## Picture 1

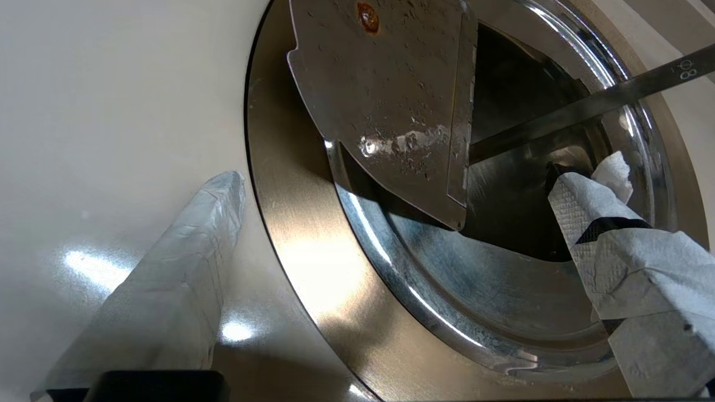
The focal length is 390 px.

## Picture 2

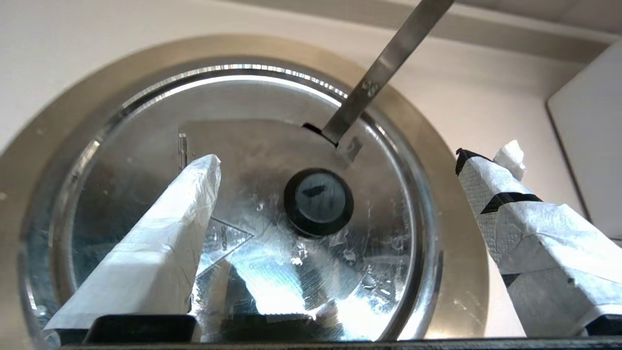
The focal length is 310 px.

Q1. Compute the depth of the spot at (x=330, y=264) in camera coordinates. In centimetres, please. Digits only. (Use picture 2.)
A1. 19.1

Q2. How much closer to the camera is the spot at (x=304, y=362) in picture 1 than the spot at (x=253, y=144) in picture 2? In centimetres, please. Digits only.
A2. 7.2

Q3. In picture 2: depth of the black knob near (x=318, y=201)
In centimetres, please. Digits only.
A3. 19.0

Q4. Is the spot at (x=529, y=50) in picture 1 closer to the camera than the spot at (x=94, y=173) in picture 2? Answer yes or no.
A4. No

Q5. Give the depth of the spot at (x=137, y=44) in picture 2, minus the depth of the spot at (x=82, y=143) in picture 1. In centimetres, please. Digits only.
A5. 10.5

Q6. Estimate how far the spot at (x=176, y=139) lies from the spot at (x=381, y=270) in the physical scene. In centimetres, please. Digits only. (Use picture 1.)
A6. 9.6

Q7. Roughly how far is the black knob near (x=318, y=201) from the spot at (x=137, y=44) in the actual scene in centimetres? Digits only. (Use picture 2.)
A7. 18.9

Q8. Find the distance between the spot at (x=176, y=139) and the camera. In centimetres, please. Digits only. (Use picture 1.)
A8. 14.9

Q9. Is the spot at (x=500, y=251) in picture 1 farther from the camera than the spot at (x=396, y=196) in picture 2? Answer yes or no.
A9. No

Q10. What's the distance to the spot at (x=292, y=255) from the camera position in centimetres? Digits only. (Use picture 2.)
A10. 18.8

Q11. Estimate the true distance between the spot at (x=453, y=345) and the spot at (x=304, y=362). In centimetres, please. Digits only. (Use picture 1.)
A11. 6.5

